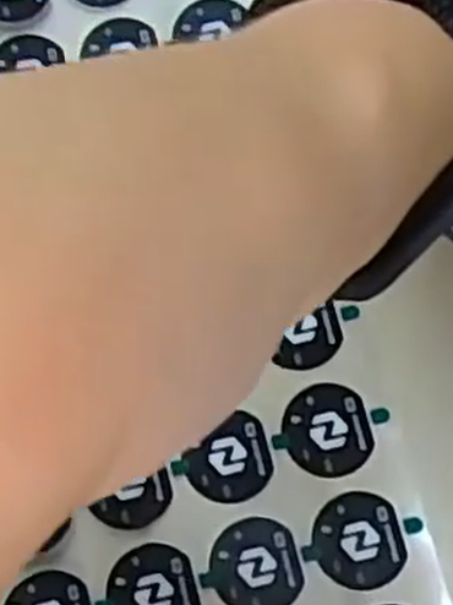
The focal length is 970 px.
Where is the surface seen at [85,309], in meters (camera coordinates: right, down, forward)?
(-0.013, 0.001, 0.091)

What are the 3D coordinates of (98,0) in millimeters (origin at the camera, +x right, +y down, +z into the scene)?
(-37, -88, 279)

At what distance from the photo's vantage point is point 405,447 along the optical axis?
25.9 centimetres

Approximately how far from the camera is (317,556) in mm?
253

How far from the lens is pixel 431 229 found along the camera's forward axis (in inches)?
6.30

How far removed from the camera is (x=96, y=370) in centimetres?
9.2

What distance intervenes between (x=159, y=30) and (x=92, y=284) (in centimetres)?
20.4

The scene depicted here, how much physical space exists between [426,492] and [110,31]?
0.15 m

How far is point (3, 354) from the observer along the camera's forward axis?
0.09m

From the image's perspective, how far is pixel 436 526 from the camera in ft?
0.84

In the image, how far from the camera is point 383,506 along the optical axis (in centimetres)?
25.7

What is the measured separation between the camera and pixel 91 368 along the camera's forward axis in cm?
9.1

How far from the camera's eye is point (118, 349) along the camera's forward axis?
0.09m

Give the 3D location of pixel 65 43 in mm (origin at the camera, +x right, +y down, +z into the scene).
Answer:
(-46, -74, 274)
